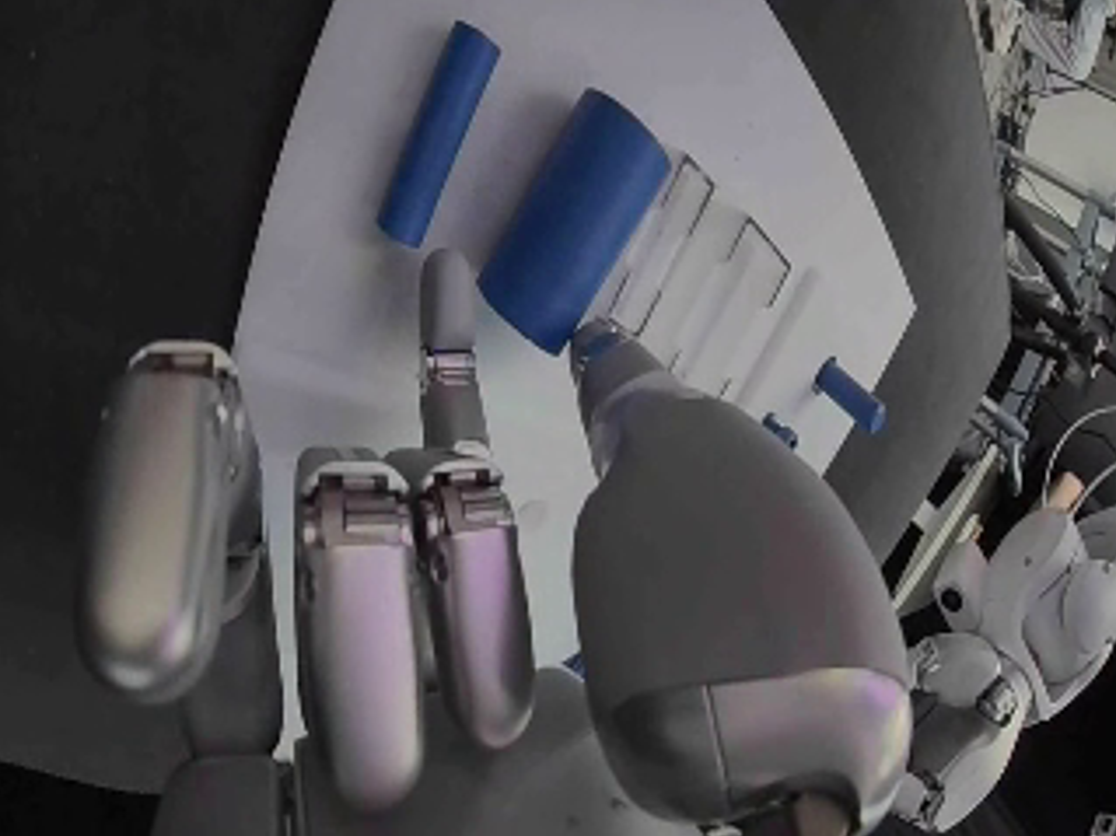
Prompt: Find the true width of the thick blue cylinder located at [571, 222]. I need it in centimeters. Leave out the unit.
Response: 3.1

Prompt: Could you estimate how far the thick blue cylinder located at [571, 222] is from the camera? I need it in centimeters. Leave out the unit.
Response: 12.8

